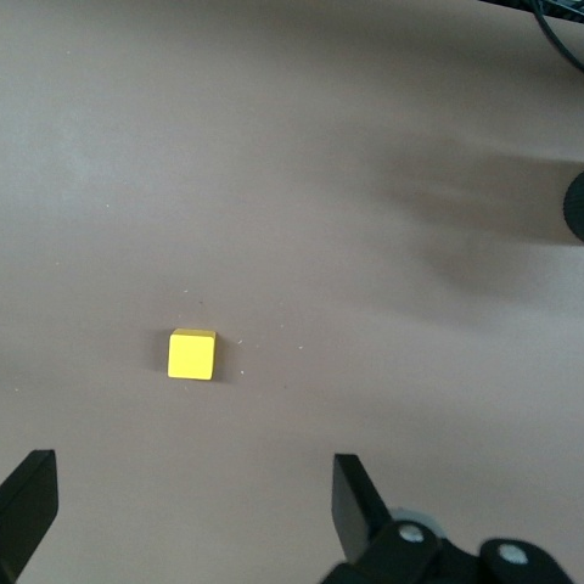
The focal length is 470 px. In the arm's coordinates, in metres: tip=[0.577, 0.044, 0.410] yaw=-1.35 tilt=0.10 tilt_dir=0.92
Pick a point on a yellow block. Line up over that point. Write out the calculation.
Yellow block: pixel (191, 353)
Spot straight below the gripper: (240, 328)
Offset right in the image: about -0.053 m
Offset up in the image: about -0.022 m
Image right, in the arm's axes = (cos(yaw), sin(yaw)) = (cos(-1.35), sin(-1.35)) = (0.219, -0.976)
Image up, in the arm's axes = (-sin(yaw), cos(yaw)) = (0.976, 0.219)
Move = offset right * image right + offset up * image up = -0.053 * (0.219, -0.976) + (-0.022) * (0.976, 0.219) = (-0.033, 0.047) m
Target = tip + move = (0.577, 0.044) + (-0.033, 0.047) = (0.544, 0.091) m
Distance to move = sqrt((-0.033)^2 + 0.047^2) = 0.057 m
Lined up already (within 0.02 m)? 0.057 >= 0.02, so no
